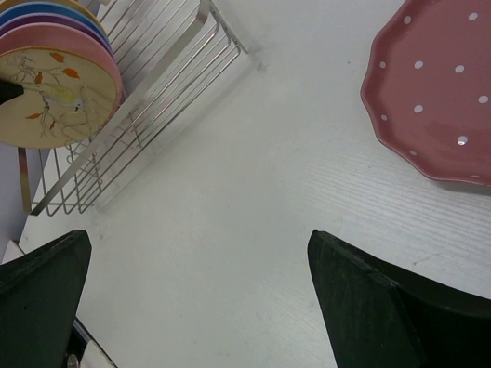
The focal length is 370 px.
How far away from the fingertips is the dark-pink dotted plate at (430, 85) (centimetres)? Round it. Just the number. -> 27
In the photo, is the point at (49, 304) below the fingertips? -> yes
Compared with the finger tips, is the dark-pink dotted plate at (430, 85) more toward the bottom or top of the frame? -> top
